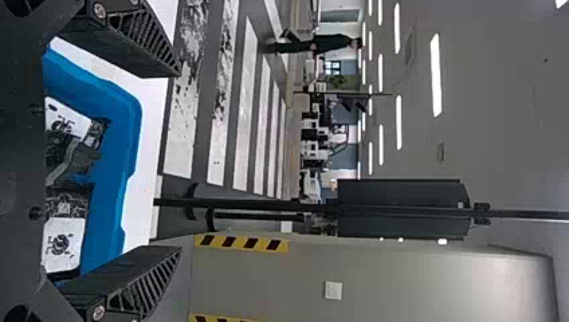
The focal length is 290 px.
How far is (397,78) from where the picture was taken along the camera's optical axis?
714.0cm

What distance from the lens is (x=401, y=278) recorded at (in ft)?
7.137

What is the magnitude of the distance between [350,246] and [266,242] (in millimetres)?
675

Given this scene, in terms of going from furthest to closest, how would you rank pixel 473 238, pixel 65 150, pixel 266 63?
pixel 266 63
pixel 473 238
pixel 65 150

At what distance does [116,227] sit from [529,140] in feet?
9.590

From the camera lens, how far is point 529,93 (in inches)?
92.13

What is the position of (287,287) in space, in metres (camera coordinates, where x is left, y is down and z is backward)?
(0.009, 1.003, -2.272)

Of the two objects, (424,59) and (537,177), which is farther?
(424,59)

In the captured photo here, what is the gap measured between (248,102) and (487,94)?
2.777m

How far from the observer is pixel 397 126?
22.731 ft

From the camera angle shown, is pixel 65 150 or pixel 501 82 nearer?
pixel 65 150

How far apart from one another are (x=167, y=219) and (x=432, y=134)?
13.588ft

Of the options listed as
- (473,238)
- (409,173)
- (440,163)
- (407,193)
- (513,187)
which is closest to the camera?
(407,193)

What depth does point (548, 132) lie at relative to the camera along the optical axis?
213.4cm

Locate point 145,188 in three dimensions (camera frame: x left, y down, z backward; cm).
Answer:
(29.7, 6.0, -60.0)

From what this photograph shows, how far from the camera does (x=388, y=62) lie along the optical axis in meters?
8.238

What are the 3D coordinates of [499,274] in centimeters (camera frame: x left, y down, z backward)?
(-152.2, 83.0, -208.5)

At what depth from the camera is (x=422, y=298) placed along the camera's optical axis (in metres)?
2.128

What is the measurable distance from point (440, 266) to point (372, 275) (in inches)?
19.93

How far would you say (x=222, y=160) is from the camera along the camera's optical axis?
305.5cm

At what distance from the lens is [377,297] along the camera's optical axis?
7.127ft

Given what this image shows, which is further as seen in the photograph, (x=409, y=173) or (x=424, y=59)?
(x=409, y=173)

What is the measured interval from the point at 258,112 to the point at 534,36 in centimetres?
325.7
